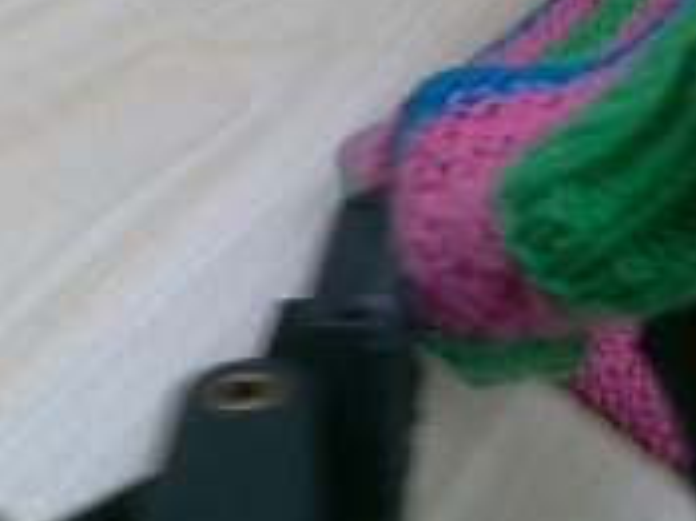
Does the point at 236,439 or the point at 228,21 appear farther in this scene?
the point at 228,21

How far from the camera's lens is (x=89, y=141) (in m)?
0.186

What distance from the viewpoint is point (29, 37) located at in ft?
0.667

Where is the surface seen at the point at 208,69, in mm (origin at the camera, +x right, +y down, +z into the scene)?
(-32, -44, 202)

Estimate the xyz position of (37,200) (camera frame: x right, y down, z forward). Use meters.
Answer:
(-0.059, -0.012, 0.176)

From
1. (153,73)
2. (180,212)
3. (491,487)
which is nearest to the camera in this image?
(491,487)

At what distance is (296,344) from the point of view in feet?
0.264

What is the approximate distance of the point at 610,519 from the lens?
144mm

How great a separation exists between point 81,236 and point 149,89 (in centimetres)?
4.2

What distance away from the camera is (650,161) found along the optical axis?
6.2 cm

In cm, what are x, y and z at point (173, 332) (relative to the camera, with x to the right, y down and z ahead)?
(-3.1, 1.2, 16.0)

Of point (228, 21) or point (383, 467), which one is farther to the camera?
point (228, 21)

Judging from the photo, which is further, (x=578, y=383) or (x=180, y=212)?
(x=180, y=212)

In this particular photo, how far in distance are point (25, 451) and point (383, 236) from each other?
0.268 feet

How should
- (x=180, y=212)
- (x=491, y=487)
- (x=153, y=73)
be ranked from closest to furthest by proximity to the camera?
(x=491, y=487), (x=180, y=212), (x=153, y=73)

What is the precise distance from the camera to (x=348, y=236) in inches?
3.78

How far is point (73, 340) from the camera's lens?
0.158 metres

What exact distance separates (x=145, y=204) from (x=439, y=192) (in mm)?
102

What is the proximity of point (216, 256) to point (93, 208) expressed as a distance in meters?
0.027

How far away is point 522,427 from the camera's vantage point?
15.3 cm

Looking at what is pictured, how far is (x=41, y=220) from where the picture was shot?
173mm

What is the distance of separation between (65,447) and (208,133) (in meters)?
0.073

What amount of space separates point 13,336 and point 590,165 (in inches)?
4.73
